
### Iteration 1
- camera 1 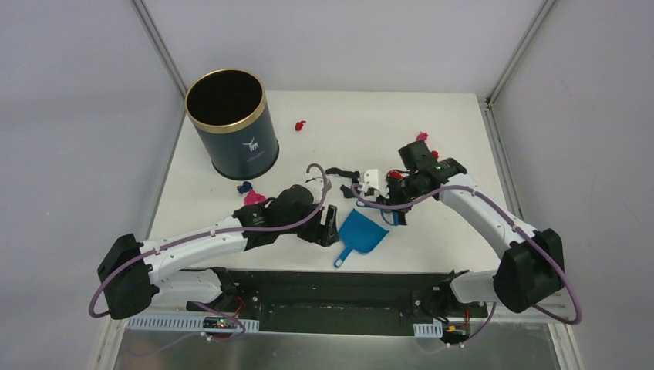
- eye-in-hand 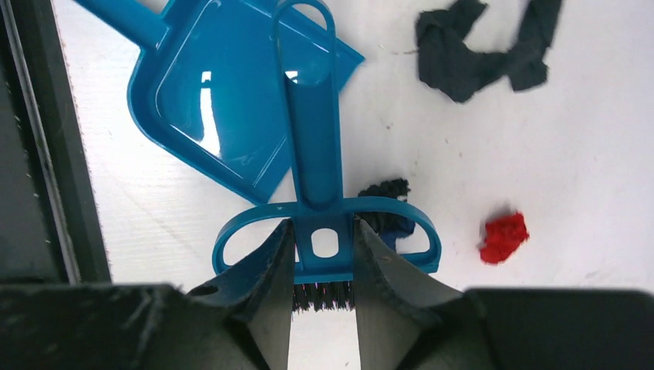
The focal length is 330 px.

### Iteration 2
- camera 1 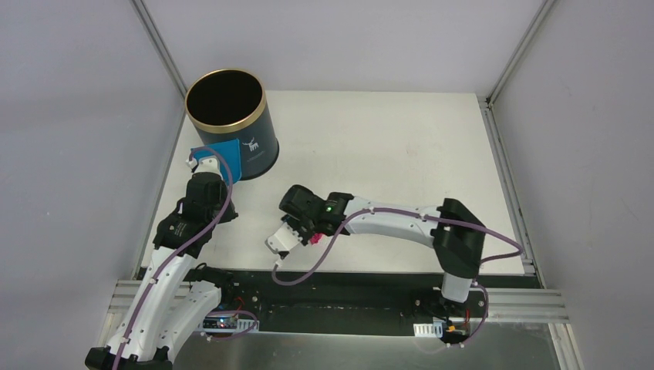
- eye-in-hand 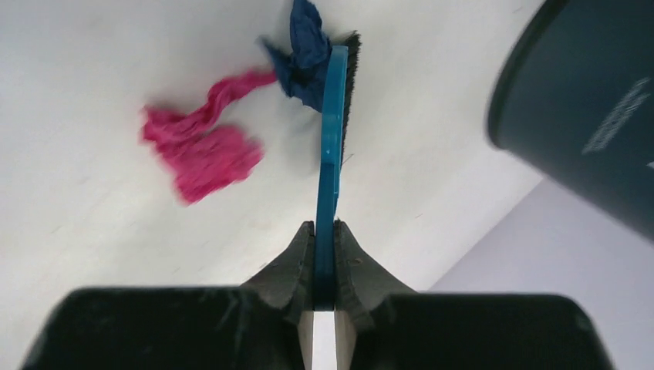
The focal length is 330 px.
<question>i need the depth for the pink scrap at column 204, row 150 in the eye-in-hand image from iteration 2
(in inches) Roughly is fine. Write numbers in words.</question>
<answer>seven inches</answer>
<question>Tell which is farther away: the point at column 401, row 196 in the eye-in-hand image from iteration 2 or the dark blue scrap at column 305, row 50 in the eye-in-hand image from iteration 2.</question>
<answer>the point at column 401, row 196 in the eye-in-hand image from iteration 2</answer>
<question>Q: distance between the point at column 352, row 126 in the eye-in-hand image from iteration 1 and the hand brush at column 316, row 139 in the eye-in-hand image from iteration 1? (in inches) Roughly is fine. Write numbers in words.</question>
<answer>five inches</answer>
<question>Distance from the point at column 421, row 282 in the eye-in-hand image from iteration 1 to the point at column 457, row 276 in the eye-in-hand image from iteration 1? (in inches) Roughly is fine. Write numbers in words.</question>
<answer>nine inches</answer>
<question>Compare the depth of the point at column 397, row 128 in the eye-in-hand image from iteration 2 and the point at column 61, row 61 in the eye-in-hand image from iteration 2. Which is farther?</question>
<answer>the point at column 397, row 128 in the eye-in-hand image from iteration 2</answer>
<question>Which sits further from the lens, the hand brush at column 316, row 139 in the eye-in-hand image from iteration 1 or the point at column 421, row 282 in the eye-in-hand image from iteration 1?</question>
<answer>the hand brush at column 316, row 139 in the eye-in-hand image from iteration 1</answer>
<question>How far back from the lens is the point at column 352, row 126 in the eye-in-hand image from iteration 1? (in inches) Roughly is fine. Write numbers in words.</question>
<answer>ten inches</answer>
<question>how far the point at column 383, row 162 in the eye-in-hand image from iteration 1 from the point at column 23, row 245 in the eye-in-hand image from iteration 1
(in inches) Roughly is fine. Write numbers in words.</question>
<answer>eleven inches</answer>
